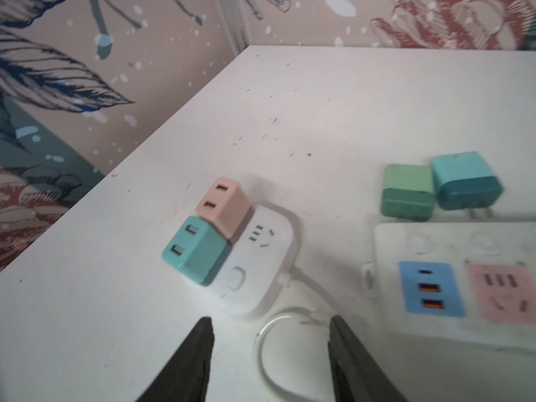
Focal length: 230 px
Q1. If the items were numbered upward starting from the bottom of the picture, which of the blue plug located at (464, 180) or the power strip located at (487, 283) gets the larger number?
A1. the blue plug

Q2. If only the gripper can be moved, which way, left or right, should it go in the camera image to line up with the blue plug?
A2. right

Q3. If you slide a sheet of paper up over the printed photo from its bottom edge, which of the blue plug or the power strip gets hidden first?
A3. the power strip

